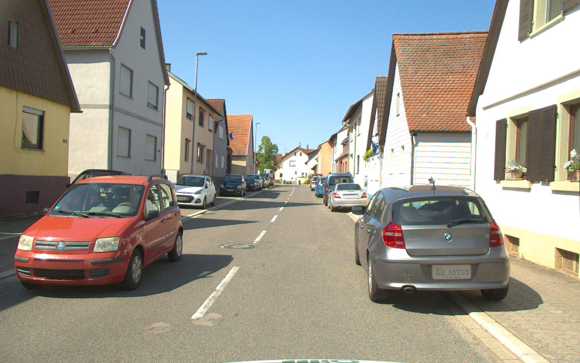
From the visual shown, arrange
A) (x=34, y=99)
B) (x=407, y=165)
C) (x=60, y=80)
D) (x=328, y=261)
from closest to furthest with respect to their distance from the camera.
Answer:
(x=328, y=261), (x=34, y=99), (x=60, y=80), (x=407, y=165)

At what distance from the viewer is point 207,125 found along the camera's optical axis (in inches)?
1697

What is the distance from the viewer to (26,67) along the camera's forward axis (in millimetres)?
14784

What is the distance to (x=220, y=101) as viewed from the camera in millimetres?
50740

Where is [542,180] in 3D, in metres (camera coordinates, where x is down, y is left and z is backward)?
(0.04, -4.60, -9.08)

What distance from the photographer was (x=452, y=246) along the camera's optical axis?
18.5 ft

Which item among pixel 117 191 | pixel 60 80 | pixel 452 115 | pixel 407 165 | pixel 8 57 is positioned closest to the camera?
pixel 117 191

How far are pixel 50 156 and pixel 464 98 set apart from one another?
15587 millimetres

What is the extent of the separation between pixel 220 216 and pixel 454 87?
10.9 metres

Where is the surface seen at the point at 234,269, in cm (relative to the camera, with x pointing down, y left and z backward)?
(148, 104, -838)

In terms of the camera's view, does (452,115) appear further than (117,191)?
Yes

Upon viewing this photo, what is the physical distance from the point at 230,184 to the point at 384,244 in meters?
30.6

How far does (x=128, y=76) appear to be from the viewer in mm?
23331

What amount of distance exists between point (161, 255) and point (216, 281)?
1.14 meters

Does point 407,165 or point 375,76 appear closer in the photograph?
point 407,165

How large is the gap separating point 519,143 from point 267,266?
236 inches

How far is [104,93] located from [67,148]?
432 centimetres

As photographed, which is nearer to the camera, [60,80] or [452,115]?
[60,80]

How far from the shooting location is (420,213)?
586cm

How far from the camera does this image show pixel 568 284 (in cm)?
714

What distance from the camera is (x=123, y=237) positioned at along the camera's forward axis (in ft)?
22.9

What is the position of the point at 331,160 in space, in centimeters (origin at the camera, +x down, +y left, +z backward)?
(-270, -576, -7709)

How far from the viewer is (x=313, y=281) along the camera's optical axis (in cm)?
748
